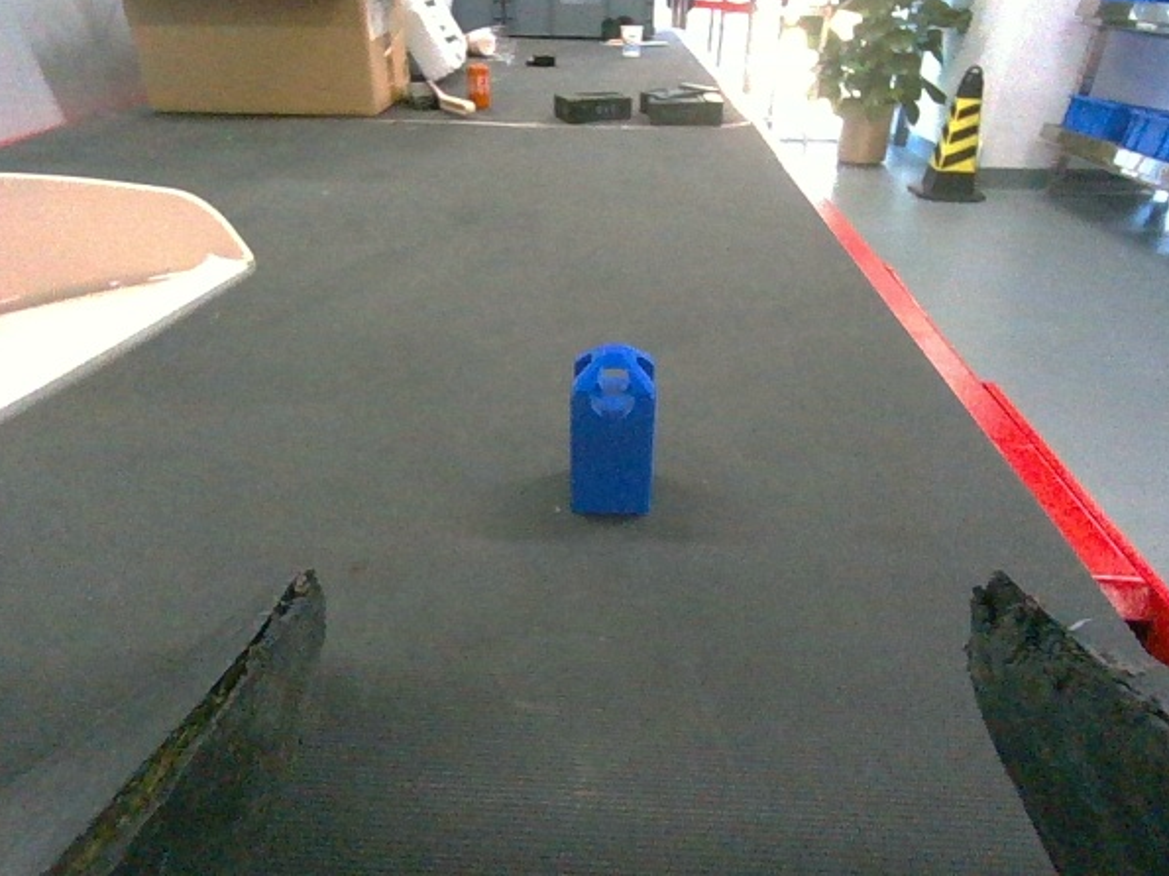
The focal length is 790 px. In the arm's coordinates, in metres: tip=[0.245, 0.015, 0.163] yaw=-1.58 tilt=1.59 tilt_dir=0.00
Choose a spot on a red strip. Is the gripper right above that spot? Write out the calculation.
Red strip: at (1116, 566)
Going straight down, the gripper lands: below the image
Gap right in the image ≈ 0.286 m
Gap up in the image ≈ 0.263 m
Image right, in the arm's axes = (cos(yaw), sin(yaw)) = (cos(-1.58), sin(-1.58)) = (-0.009, -1.000)
Image up, in the arm's axes = (-sin(yaw), cos(yaw)) = (1.000, -0.009)
Move = gap right × image right + gap up × image up = 0.286 × (-0.009, -1.000) + 0.263 × (1.000, -0.009) = (0.260, -0.288) m
Goal = tip + move = (0.245, 0.015) + (0.260, -0.288) = (0.505, -0.273) m
Distance to move = √(0.260² + (-0.288)²) = 0.388 m
Lined up (within 0.02 m)? 0.388 ≥ 0.02, so no
